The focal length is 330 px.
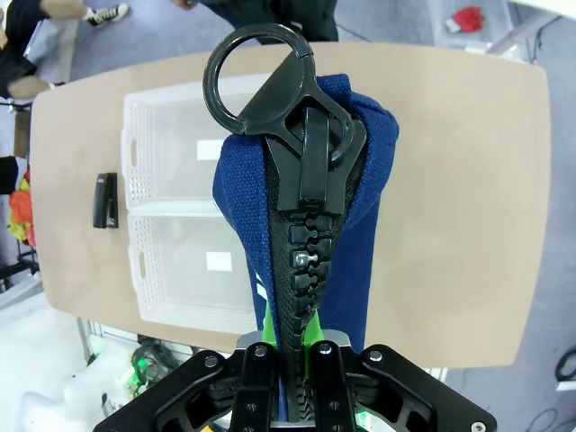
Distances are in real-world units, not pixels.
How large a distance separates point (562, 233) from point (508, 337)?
47.57 inches

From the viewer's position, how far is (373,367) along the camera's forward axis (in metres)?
0.09

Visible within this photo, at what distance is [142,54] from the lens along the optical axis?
4.223ft

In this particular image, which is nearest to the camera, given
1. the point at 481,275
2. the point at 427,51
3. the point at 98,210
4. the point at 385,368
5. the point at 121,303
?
the point at 385,368

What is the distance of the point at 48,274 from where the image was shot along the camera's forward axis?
69.5 centimetres

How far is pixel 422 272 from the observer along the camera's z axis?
53.7 cm

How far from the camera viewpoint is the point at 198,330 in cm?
62.6

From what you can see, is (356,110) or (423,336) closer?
(356,110)

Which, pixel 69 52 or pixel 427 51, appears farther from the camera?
pixel 69 52

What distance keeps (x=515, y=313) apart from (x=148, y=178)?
0.76m

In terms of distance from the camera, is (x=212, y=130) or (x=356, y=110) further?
(x=212, y=130)

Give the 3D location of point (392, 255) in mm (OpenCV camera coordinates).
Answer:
(173, 56, 541)

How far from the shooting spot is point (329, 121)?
3.76 inches

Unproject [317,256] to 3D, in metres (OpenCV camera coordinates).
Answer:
(0.008, 0.010, 0.098)

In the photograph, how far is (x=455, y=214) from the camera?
51.1 centimetres

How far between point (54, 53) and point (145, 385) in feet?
6.10

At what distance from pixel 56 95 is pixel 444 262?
0.92 metres

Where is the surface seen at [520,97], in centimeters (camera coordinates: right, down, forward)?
(40.7, -22.2, 45.0)

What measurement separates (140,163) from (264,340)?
541 mm

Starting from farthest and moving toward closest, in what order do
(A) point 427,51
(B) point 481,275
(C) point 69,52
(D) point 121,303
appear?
1. (C) point 69,52
2. (D) point 121,303
3. (B) point 481,275
4. (A) point 427,51

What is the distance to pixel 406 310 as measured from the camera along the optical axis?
0.55 m

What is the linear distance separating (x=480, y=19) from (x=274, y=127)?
1641 mm

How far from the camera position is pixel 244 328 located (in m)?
0.55
